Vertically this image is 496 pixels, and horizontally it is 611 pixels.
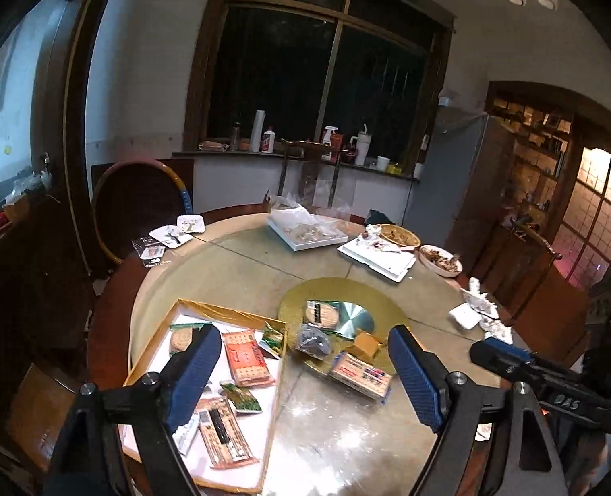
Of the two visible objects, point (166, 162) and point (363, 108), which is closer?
point (166, 162)

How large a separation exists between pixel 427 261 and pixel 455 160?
113.2 cm

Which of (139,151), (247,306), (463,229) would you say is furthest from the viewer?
(463,229)

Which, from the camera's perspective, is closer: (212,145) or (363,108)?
(212,145)

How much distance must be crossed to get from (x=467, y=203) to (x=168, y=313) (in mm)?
1831

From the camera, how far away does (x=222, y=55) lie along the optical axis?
1.24m

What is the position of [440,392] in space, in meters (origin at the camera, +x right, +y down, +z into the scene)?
(0.042, 0.044, 0.059)

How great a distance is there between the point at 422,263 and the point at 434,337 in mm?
400

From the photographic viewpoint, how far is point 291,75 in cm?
142.4

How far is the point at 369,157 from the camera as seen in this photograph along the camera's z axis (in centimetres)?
185.1

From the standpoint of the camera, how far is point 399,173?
1.91 metres

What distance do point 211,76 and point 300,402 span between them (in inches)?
70.35

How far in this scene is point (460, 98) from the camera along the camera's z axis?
1.54 metres

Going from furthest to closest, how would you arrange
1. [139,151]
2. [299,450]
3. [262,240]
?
[139,151] > [262,240] > [299,450]

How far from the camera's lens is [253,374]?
351mm

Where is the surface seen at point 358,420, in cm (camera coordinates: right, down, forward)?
(9.7, 30.8, 36.1)

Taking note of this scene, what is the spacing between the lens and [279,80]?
1.43m

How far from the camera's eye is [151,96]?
3.728ft

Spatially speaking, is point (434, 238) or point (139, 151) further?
point (434, 238)

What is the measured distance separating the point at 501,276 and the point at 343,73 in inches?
72.03

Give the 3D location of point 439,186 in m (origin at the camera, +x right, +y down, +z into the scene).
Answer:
(1.041, -0.492, 1.693)

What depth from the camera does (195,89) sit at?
3.999 ft

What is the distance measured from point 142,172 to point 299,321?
4.931 ft
